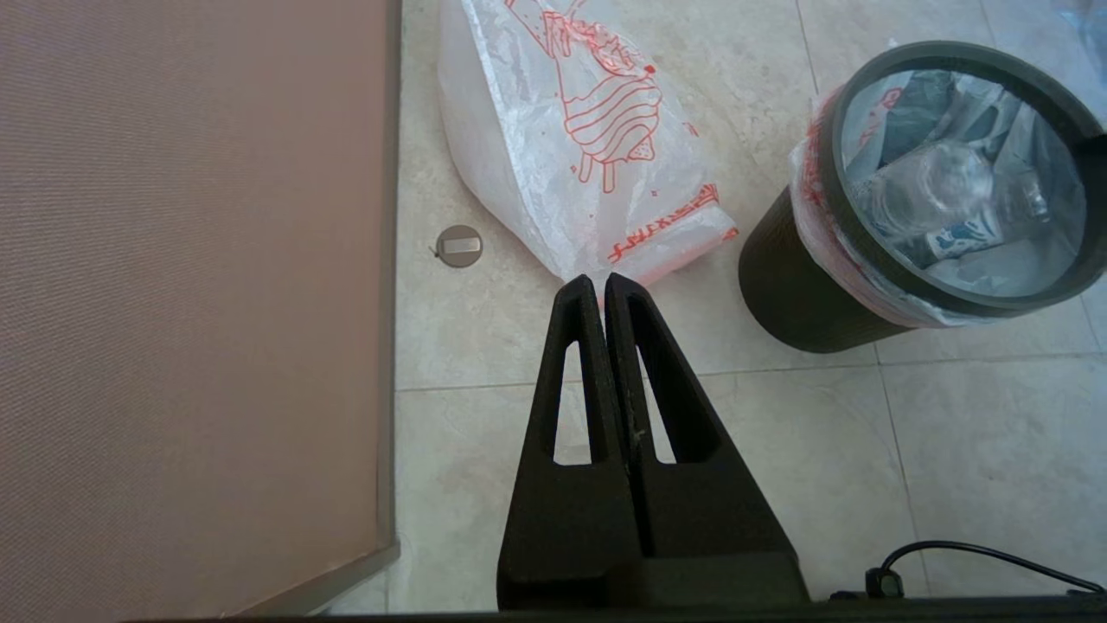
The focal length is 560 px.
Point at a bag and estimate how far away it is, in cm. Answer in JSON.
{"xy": [571, 132], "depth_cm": 67.4}
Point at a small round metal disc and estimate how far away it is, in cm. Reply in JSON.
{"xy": [459, 249], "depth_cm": 72.6}
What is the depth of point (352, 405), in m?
0.53
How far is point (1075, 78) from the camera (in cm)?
88.7
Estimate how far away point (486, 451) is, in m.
0.65
